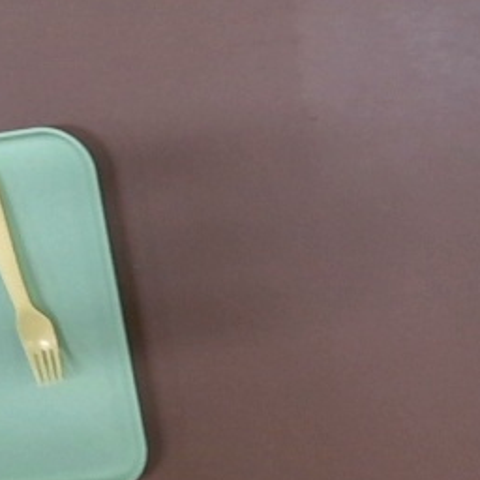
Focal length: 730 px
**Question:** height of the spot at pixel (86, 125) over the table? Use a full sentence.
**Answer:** Relative to the table, the height of the spot at pixel (86, 125) is 0.000 m.

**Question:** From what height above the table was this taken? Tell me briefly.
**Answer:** The camera is 0.483 m above the table.

